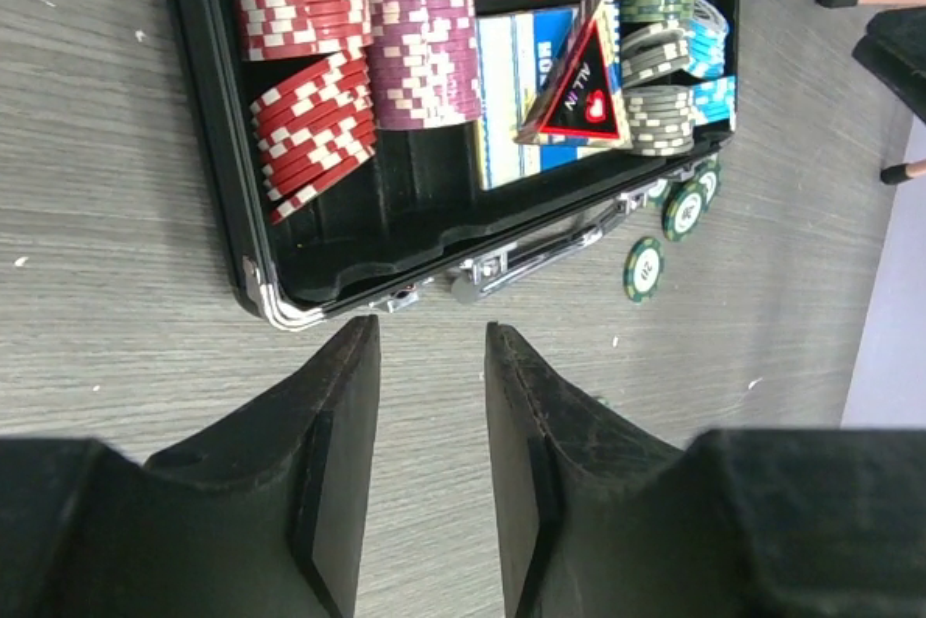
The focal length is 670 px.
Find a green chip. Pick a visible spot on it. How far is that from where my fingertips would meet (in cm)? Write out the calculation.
Where the fingertips would meet: pixel (425, 329), depth ≈ 14.9 cm
Green chip: pixel (645, 268), depth ≈ 40.7 cm
Forward = object depth - fingertip depth = 40.7 - 14.9 = 25.8 cm
Right of the fingertips ≈ 12.7 cm
Down from the fingertips ≈ -0.5 cm
Straight-line distance = sqrt(forward^2 + right^2 + down^2) = sqrt(25.8^2 + 12.7^2 + (-0.5)^2) = 28.8 cm
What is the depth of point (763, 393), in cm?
58.3
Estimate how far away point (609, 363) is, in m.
0.404
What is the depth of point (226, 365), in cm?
23.4
